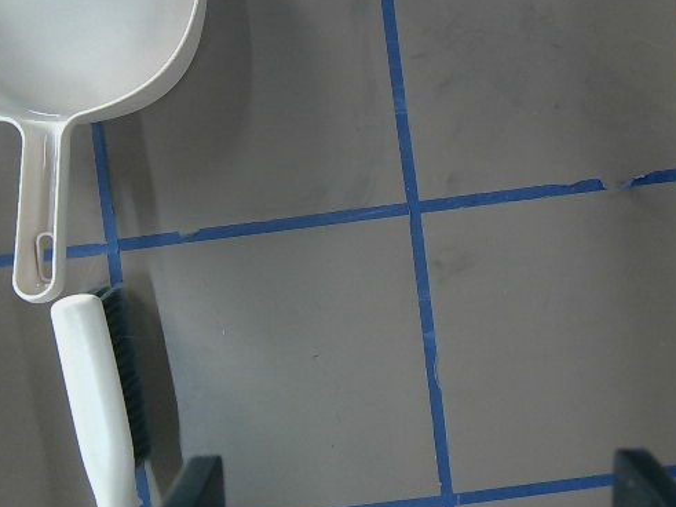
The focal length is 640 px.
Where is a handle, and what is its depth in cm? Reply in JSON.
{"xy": [39, 276], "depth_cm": 46.0}
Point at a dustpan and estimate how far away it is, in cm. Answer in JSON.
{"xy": [57, 29], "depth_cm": 51.0}
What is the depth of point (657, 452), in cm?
51.9
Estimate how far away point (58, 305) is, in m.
0.462
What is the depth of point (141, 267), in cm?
51.5
